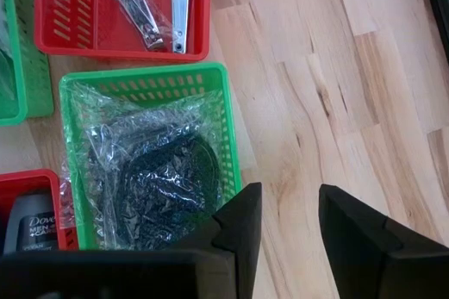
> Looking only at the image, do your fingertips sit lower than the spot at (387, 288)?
No.
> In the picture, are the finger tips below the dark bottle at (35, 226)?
No.
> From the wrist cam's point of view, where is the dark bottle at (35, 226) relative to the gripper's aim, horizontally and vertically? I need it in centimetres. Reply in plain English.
Approximately 18.1 cm to the left and 7.4 cm down.
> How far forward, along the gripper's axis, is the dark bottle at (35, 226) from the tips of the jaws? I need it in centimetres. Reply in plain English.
It's 7.6 cm.
